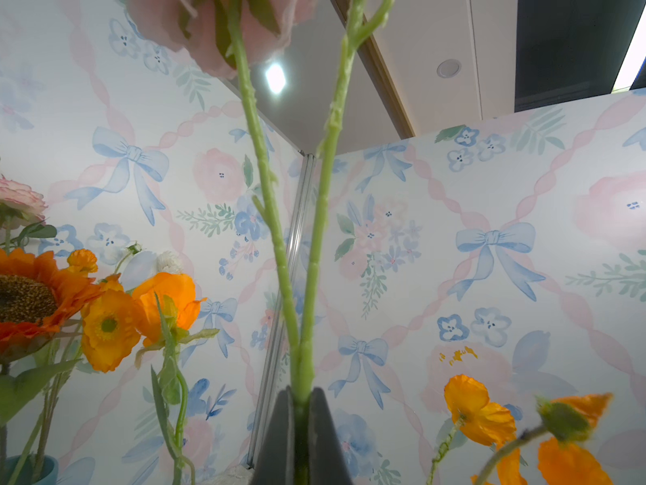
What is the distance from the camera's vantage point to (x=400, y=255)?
0.742m

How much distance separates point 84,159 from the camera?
0.458 metres

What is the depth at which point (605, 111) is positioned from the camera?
0.599m

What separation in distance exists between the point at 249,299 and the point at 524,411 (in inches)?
26.25

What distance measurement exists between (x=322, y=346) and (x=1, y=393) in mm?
713

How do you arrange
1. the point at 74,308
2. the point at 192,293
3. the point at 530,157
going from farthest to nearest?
1. the point at 530,157
2. the point at 192,293
3. the point at 74,308

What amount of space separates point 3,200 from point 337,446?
0.469 meters

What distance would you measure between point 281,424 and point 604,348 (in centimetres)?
67.6

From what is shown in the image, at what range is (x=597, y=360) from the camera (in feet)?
1.686

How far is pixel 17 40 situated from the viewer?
0.387 m

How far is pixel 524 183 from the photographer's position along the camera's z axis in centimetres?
63.6

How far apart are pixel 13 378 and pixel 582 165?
869mm

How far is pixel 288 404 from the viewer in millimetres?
81

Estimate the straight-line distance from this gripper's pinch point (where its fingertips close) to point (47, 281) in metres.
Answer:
0.217

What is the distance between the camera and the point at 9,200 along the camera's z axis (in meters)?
0.302

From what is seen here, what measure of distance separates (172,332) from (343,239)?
0.662 metres

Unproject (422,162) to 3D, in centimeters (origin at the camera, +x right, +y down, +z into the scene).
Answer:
(26.7, -20.3, 77.3)

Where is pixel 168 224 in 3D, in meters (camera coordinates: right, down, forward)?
(-0.354, -0.037, 0.586)

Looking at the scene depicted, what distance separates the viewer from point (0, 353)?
140 millimetres

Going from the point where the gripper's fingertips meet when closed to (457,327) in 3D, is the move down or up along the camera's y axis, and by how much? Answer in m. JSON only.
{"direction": "down", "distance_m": 0.126}

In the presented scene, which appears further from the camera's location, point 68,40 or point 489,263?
point 489,263

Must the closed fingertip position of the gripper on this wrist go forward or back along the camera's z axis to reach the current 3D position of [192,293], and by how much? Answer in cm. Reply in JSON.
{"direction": "forward", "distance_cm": 16.9}

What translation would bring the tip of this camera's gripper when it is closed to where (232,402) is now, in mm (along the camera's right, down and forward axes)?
(-249, 373, 648)

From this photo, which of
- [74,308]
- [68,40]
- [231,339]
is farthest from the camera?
[231,339]

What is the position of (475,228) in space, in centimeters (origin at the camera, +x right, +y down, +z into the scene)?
(34.9, -2.8, 66.4)

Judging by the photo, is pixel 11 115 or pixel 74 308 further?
pixel 11 115

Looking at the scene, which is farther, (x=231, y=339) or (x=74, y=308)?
(x=231, y=339)
